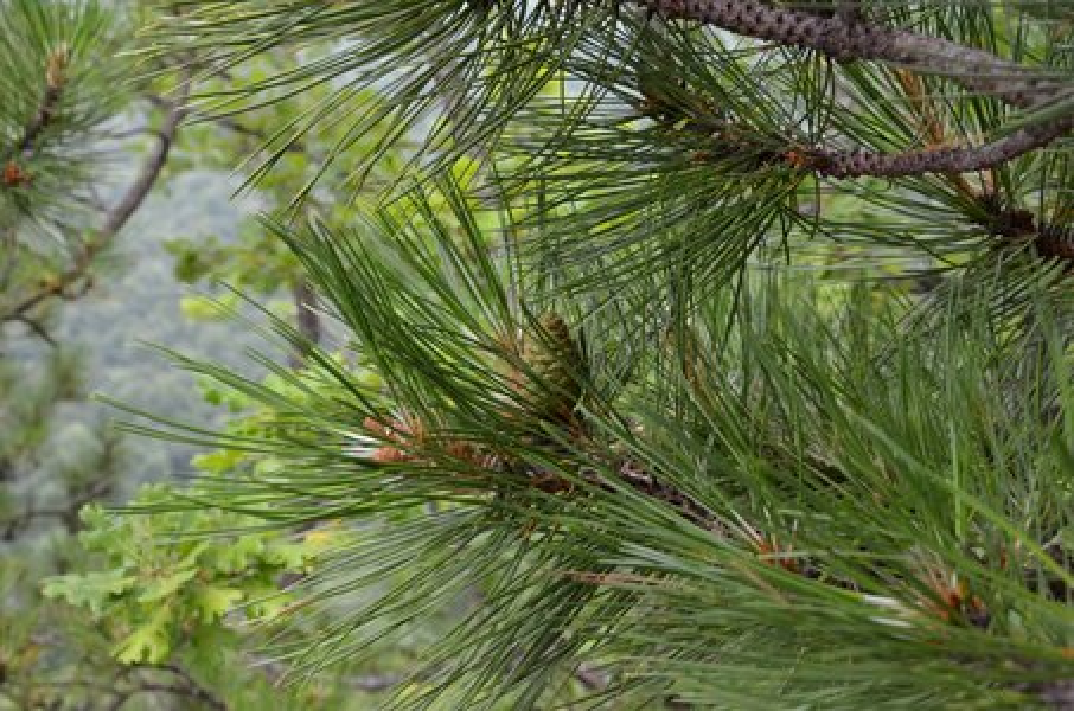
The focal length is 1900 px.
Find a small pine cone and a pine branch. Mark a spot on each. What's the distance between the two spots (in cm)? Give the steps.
Small pine cone: pixel (551, 368), depth ≈ 127.2 cm
Pine branch: pixel (935, 155), depth ≈ 119.3 cm
Difference across the image ≈ 27.6 cm
Depth difference = 127.2 - 119.3 = 7.9 cm
Straight-line distance = √(difference across the image² + depth difference²) = √(27.6² + 7.9²) = 28.7 cm
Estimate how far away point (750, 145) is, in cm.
127.4
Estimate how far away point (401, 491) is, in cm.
122.1
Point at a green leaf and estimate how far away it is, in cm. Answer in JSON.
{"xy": [88, 588], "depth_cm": 201.2}
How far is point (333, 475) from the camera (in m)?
1.21
